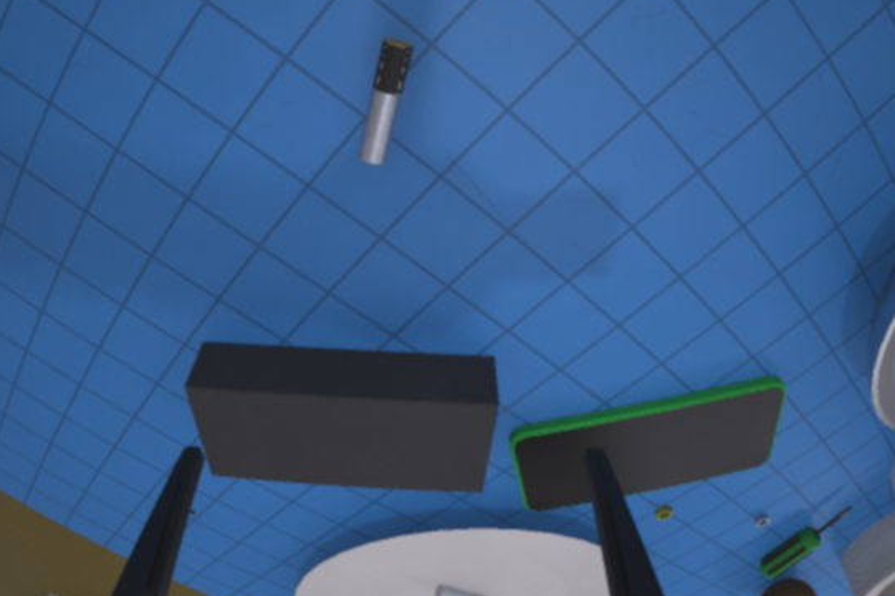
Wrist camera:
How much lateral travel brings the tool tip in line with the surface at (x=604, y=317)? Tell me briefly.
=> Approximately 8.7 centimetres to the right.
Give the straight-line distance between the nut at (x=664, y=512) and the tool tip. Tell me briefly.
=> About 28.0 centimetres.
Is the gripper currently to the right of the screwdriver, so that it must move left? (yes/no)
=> no
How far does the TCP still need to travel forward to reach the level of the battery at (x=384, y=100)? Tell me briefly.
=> Estimated 11.0 centimetres.
